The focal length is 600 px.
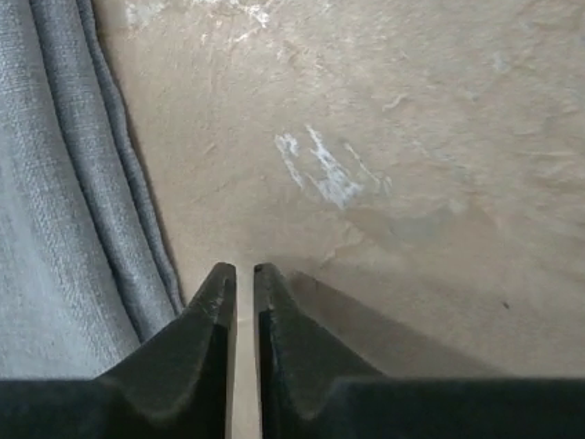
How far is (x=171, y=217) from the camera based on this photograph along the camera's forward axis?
0.17 m

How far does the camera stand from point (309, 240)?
5.91 inches

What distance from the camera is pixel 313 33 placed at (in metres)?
0.14

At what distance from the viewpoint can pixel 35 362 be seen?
20.1cm

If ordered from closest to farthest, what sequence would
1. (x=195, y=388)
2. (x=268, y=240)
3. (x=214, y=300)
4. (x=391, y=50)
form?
(x=195, y=388) < (x=214, y=300) < (x=391, y=50) < (x=268, y=240)

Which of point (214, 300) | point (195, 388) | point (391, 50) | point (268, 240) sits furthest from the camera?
point (268, 240)

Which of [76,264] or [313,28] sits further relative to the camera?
[76,264]

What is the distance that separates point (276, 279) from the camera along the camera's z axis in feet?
0.43

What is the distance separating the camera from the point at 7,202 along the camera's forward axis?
187 mm

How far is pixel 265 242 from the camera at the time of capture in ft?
0.51

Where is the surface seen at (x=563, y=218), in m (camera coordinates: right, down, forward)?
(0.054, 0.000, 0.125)

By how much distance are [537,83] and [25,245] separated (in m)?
0.15

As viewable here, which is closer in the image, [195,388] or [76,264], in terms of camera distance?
[195,388]

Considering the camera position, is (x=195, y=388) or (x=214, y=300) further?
(x=214, y=300)

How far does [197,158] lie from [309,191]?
33 mm

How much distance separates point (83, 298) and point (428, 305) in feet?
0.31

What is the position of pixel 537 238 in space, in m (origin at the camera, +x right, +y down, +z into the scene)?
(0.050, 0.004, 0.128)

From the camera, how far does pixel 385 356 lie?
147mm

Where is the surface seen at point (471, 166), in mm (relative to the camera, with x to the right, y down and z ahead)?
(38, -11, 130)

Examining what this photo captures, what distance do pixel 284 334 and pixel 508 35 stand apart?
0.07 metres

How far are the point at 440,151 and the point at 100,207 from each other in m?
0.09

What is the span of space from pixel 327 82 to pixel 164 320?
0.261 feet

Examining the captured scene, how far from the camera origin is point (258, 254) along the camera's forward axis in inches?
6.20
